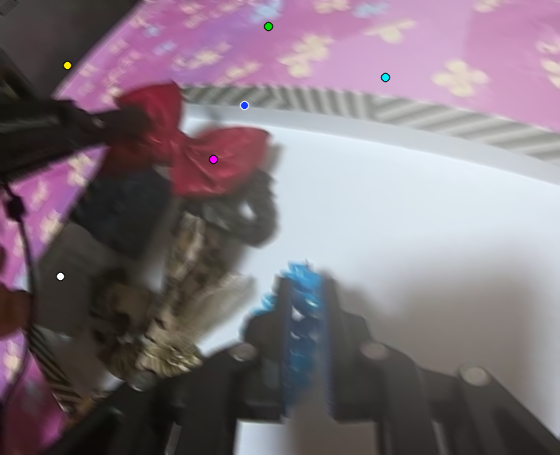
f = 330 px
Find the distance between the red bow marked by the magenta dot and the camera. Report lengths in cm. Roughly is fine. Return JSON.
{"answer_cm": 17}
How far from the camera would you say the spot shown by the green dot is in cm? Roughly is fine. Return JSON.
{"answer_cm": 32}
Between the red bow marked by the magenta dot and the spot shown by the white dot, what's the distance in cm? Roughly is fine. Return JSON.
{"answer_cm": 13}
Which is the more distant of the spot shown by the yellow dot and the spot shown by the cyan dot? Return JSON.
{"answer": "spot shown by the yellow dot"}
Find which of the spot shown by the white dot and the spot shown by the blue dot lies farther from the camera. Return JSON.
{"answer": "spot shown by the blue dot"}
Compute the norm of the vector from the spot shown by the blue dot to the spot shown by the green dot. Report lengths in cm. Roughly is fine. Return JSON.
{"answer_cm": 18}
